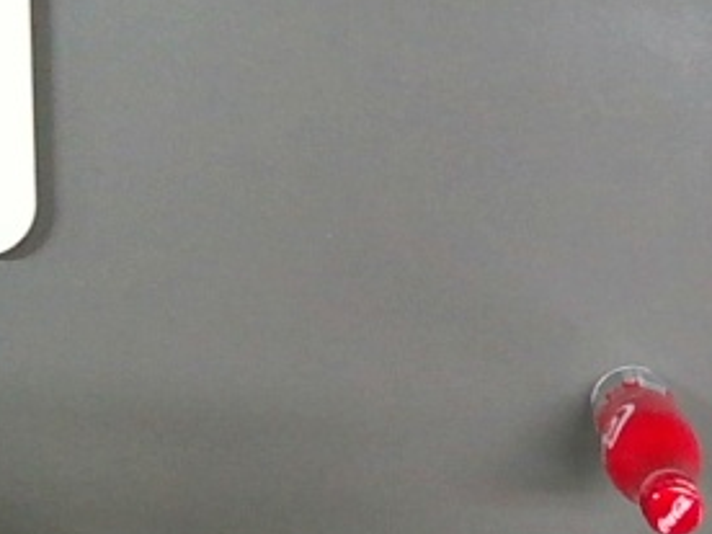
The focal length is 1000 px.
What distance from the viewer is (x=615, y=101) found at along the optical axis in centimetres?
59.2

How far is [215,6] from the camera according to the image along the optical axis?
2.029 ft

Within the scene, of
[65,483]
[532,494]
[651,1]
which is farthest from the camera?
[65,483]

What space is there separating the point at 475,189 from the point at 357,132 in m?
0.08

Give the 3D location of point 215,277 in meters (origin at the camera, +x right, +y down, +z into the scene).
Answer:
(-0.085, 0.007, 0.641)

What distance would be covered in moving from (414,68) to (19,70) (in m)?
0.24

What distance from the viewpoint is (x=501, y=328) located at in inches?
24.38

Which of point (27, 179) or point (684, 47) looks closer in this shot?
point (684, 47)

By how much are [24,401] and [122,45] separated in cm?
23.3

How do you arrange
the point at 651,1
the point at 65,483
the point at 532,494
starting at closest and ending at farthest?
1. the point at 651,1
2. the point at 532,494
3. the point at 65,483

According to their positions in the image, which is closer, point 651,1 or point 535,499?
point 651,1

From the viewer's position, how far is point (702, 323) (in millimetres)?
601

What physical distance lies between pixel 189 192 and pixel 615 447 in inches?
11.90

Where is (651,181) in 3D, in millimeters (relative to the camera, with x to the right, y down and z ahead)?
(181, -53, 594)

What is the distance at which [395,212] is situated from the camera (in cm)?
61.9

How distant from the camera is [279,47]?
24.25 inches

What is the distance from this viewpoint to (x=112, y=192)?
2.107 feet

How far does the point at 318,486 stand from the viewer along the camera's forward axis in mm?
650

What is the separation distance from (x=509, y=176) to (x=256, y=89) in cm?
16.1

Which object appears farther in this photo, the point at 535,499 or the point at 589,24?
the point at 535,499

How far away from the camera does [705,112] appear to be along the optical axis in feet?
1.92

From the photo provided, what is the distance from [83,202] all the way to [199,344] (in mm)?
111

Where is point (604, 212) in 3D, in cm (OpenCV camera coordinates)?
(15.3, -3.4, 60.1)
